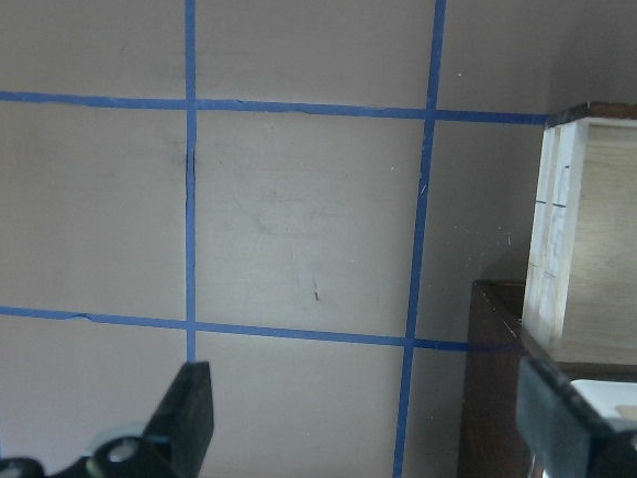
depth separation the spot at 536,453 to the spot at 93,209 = 42.8 centimeters
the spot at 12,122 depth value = 55.0 centimeters
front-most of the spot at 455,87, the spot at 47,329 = The spot at 455,87
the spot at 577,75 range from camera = 48.9 centimeters
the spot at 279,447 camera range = 57.3 centimeters
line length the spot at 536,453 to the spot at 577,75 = 46.4 centimeters
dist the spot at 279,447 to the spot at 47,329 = 29.5 centimeters
